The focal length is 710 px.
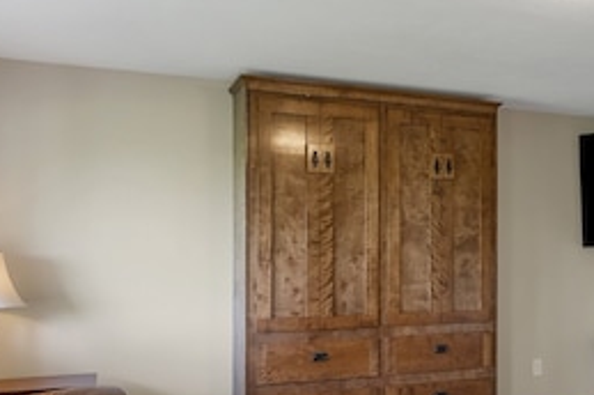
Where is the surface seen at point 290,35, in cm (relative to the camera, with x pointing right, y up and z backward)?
(-1, 78, -365)

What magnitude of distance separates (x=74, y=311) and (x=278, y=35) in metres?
2.01

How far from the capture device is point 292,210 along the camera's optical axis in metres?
4.36

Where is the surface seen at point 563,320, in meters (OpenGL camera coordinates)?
(2.04, -0.94, -5.16)

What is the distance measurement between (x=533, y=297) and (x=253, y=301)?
219 cm

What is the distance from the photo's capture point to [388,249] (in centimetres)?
450

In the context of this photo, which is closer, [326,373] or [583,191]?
[326,373]

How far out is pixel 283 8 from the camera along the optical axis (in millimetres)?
3264

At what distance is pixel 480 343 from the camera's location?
460 cm

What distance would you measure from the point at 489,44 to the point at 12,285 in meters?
2.78

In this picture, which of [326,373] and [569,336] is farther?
[569,336]

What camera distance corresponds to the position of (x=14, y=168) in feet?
14.6

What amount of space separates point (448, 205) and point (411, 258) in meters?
0.43

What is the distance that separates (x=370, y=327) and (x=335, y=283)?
35 cm

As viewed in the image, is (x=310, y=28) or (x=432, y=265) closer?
(x=310, y=28)

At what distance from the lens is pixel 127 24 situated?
3.67 m

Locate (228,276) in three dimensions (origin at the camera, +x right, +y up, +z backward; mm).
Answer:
(-398, -502, -4647)

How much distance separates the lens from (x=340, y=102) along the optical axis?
14.7ft

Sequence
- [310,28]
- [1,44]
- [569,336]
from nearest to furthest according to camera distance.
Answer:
[310,28] → [1,44] → [569,336]

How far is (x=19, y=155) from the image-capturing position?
4.47m

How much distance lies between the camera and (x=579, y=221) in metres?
5.26

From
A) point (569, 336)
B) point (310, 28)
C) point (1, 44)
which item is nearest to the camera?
point (310, 28)

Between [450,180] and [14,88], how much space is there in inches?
101
